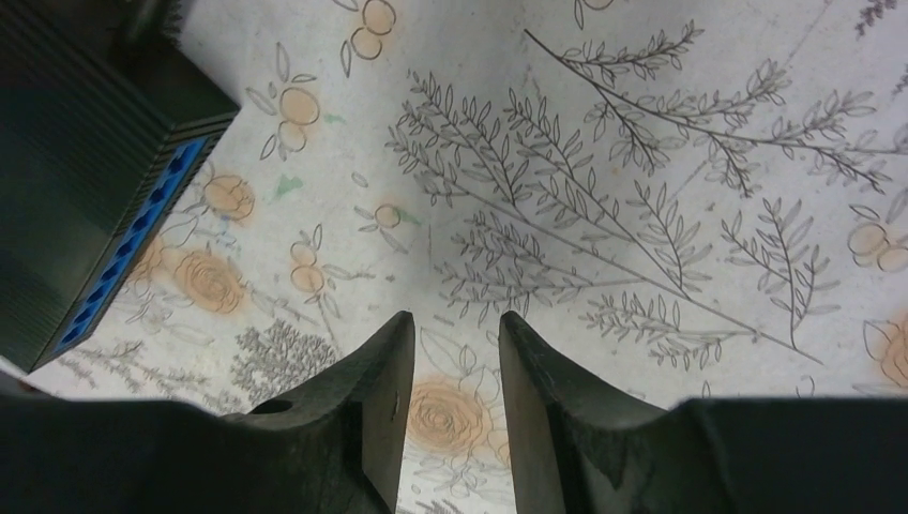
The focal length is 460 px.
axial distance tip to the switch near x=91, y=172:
24 millimetres.
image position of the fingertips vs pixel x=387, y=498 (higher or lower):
Higher.
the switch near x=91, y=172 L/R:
Left.
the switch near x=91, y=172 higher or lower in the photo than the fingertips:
Higher.
